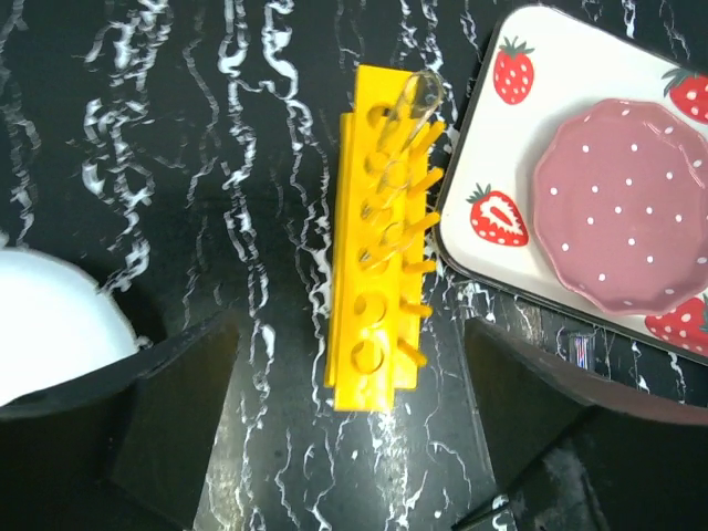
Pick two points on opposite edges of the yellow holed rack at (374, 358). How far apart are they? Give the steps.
True span ≈ 22.8 cm
Edges: (375, 411), (396, 71)
Span in the image = √((396 − 375)² + (411 − 71)²) = 341 px
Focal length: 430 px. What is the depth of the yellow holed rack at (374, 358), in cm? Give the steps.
Depth = focal length × true span ÷ span in the image = 430 × 22.8 ÷ 341 = 28.8 cm
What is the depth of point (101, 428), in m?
0.070
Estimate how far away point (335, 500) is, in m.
0.361
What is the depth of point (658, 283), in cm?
39.4
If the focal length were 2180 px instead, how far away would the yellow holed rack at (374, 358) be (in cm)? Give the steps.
Depth = focal length × true span ÷ span in the image = 2180 × 22.8 ÷ 341 = 145.8 cm
